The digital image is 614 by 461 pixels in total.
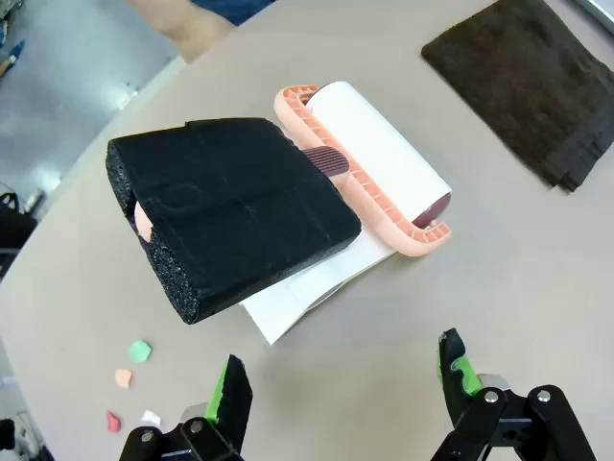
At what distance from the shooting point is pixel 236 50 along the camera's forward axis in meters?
0.299

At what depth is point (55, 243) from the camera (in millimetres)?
303

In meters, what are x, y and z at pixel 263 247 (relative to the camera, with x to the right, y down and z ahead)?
(-0.016, 0.004, 0.124)

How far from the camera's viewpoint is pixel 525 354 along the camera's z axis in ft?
0.681

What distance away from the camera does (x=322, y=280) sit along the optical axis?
0.160 meters

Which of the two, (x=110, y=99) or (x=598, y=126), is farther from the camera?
(x=110, y=99)

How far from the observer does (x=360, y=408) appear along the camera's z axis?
22.4cm

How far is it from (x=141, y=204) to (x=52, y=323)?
29.2 centimetres

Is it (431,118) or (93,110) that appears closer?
(431,118)

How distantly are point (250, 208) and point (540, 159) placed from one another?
0.741ft

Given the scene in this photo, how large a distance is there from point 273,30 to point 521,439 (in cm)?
35.2

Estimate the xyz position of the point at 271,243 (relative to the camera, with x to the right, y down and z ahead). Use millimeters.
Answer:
(-13, 3, 126)

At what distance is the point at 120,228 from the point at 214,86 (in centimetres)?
15.6

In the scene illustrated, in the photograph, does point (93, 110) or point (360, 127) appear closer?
point (360, 127)

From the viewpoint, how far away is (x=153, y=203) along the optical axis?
11.3cm

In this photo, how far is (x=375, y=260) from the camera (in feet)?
0.601

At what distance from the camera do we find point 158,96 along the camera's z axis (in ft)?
1.004

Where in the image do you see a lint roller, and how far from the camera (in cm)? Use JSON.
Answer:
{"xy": [368, 164], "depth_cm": 19.9}
